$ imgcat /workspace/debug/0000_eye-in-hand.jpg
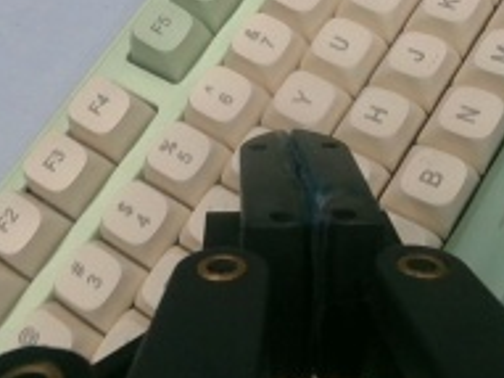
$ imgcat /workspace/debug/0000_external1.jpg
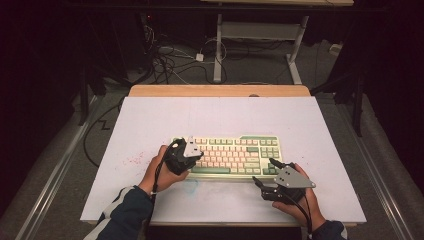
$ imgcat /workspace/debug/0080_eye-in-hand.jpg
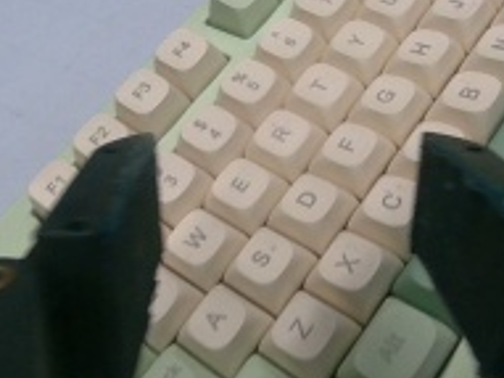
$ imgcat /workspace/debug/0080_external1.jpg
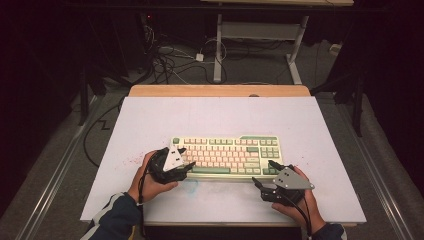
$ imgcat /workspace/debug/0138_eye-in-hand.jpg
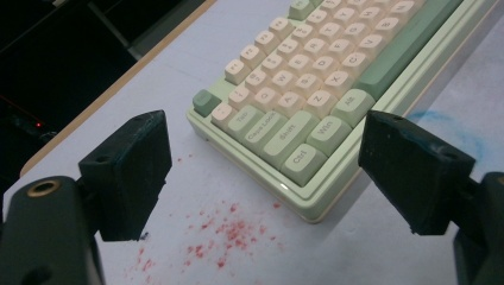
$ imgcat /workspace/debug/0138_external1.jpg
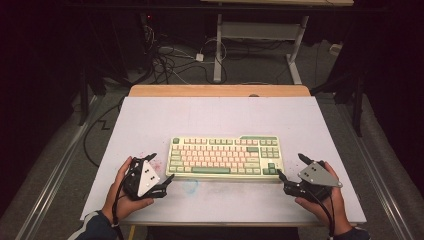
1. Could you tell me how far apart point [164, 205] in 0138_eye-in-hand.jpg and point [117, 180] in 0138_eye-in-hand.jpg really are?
The direct distance between point [164, 205] in 0138_eye-in-hand.jpg and point [117, 180] in 0138_eye-in-hand.jpg works out to 18.2 cm.
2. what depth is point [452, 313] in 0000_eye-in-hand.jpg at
Point [452, 313] in 0000_eye-in-hand.jpg lies at roughly 7.0 cm from the camera.
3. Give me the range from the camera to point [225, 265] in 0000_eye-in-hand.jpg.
Along the camera's viewing axis, point [225, 265] in 0000_eye-in-hand.jpg is 8.1 cm out.
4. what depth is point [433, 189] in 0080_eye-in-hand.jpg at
The range from the camera to point [433, 189] in 0080_eye-in-hand.jpg is 10.3 cm.
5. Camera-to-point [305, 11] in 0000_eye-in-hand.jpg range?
Point [305, 11] in 0000_eye-in-hand.jpg is at a depth of 18.0 cm.
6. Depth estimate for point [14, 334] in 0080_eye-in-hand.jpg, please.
The picture puts point [14, 334] in 0080_eye-in-hand.jpg at a depth of 6.4 cm.
